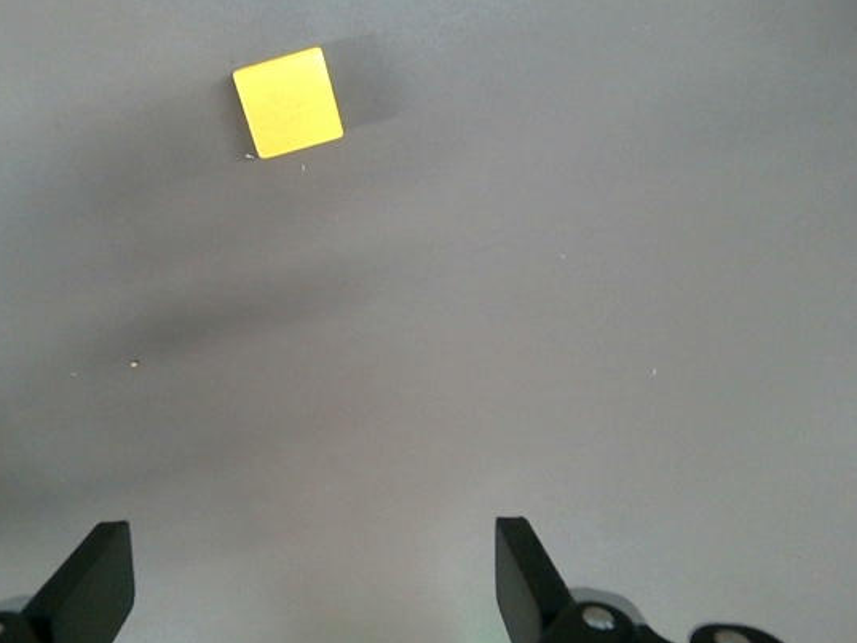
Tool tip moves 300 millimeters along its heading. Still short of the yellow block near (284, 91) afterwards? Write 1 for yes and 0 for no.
0
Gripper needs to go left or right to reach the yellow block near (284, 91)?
left
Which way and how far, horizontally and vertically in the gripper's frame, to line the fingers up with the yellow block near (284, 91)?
26 millimeters to the left / 156 millimeters up
